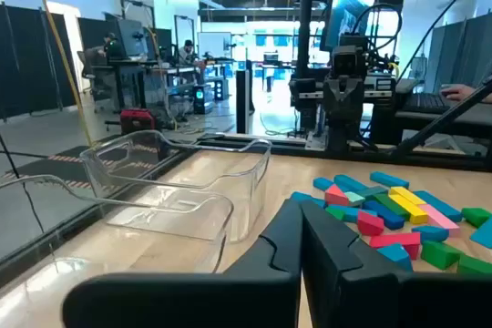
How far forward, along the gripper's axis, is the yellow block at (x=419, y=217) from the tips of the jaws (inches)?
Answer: 11.7 inches.
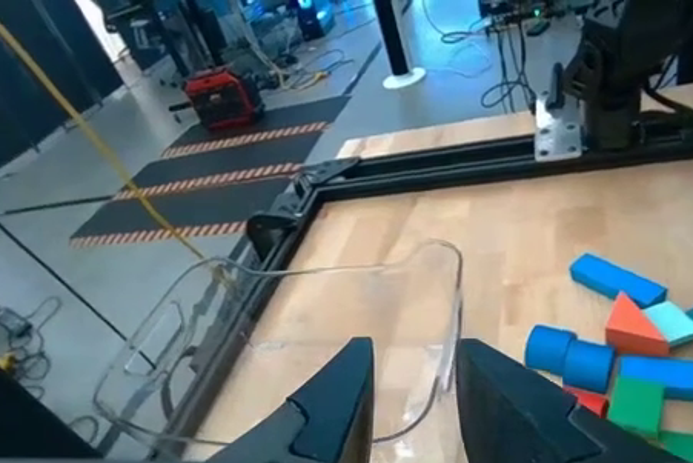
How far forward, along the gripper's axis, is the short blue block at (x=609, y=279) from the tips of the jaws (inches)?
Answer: 11.3 inches.
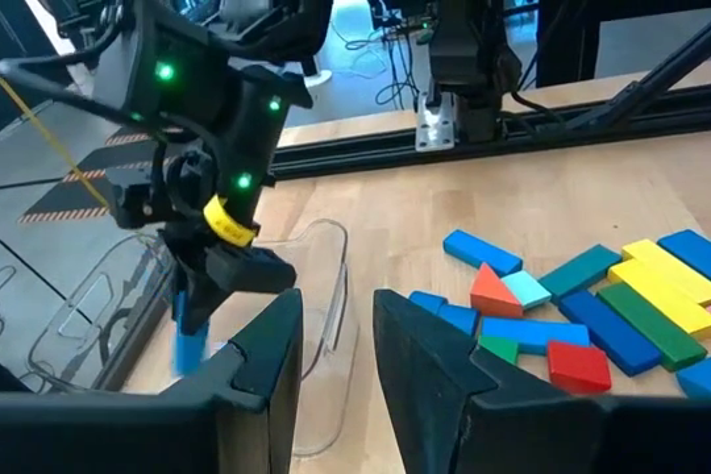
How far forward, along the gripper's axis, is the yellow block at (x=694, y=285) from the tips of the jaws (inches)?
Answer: 7.7 inches.
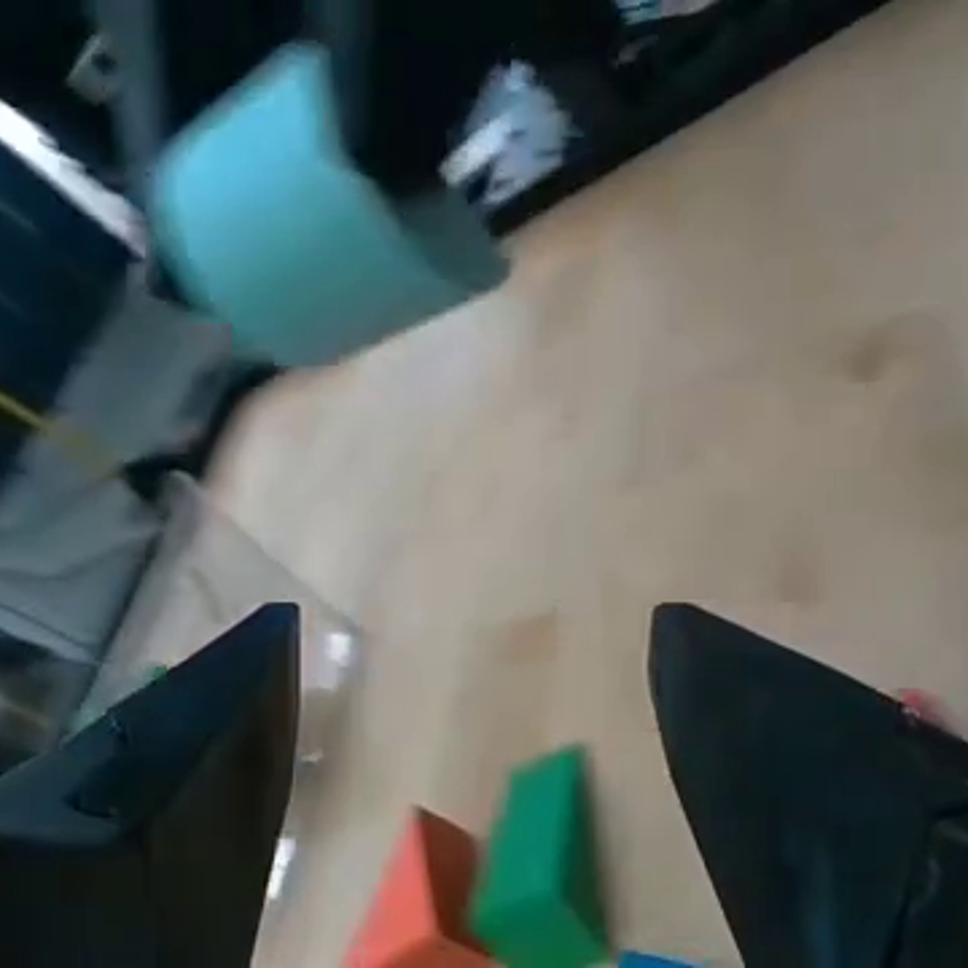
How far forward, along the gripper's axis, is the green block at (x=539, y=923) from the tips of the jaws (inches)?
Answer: 3.3 inches.
